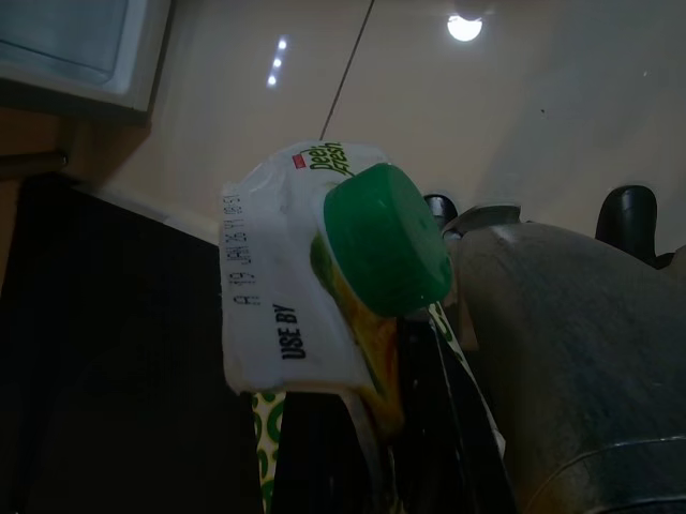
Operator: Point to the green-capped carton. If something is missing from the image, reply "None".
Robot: [343, 278]
